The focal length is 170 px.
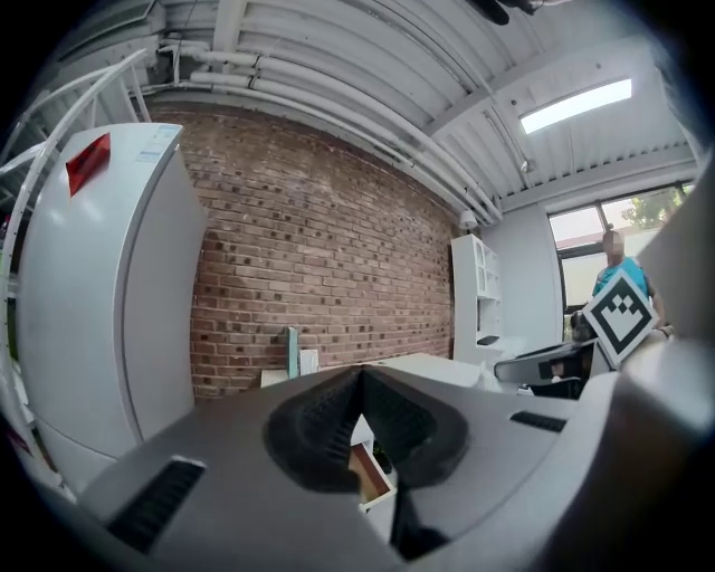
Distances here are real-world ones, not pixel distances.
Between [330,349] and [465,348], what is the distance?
1.367 metres

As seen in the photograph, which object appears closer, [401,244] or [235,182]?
[235,182]

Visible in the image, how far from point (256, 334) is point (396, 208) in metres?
1.400

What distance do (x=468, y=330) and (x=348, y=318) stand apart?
125.8 centimetres

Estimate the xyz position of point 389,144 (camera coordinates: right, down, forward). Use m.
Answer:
(0.278, -1.234, 1.195)

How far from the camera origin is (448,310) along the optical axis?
65.40 inches

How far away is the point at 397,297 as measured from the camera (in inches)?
50.49

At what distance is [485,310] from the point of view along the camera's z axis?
6.241 ft

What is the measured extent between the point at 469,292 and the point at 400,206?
42.34 inches

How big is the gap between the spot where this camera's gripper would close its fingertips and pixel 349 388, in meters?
0.022

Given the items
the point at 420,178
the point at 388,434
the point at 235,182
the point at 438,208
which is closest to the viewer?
the point at 388,434

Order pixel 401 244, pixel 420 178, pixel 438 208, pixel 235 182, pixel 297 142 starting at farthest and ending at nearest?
pixel 438 208 > pixel 420 178 > pixel 401 244 > pixel 297 142 > pixel 235 182

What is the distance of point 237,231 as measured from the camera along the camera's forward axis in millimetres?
752

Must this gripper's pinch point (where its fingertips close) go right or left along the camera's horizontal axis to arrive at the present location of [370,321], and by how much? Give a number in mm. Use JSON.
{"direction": "right", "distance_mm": 82}

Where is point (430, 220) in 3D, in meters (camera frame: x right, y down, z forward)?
(0.781, -0.703, 1.645)

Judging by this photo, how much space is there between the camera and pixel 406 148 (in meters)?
1.183

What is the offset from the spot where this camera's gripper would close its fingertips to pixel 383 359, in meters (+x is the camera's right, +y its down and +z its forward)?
(0.185, 0.477, 1.054)

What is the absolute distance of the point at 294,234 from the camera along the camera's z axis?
916 millimetres

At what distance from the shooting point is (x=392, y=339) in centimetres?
122.4

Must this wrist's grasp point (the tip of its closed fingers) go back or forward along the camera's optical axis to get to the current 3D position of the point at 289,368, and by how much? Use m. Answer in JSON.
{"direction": "forward", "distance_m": 0.584}

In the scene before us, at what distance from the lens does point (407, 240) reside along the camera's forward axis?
55.35 inches

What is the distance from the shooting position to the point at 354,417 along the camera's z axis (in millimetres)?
97

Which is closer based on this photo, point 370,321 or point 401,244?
point 370,321

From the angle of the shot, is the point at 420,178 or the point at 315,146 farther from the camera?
the point at 420,178

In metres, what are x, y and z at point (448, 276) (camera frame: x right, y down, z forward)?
(1.003, -0.111, 1.718)

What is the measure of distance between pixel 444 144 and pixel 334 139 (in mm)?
1195

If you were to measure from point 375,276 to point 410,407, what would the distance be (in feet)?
3.746
